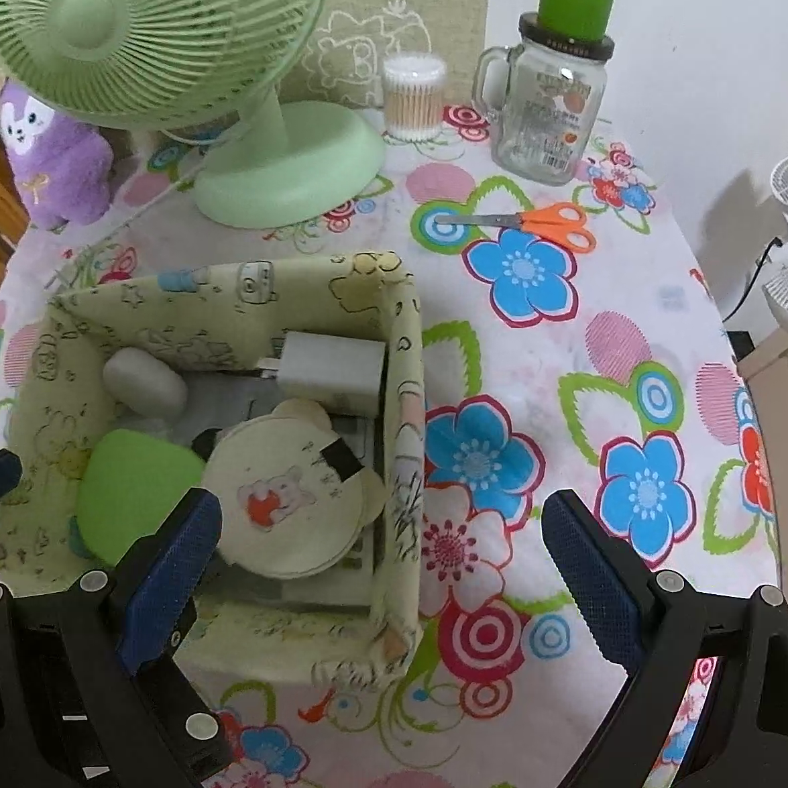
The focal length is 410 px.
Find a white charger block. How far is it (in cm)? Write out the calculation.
Pixel: (336, 372)
Edges: (326, 408), (334, 336)
Span in pixels = sqrt((334 - 326)**2 + (408 - 336)**2) = 72 px
Actual span ~ 3.4 cm
Depth = focal length * actual span / span in pixels = 410 * 3.4 / 72 = 19.4 cm
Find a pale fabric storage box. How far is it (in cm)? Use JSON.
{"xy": [236, 318], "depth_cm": 18.4}
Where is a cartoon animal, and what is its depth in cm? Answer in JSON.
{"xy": [273, 499], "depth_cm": 17.0}
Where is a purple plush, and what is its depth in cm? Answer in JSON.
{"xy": [61, 160], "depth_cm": 26.4}
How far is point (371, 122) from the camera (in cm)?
35.4
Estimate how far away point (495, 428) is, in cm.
23.3
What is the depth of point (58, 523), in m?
0.162
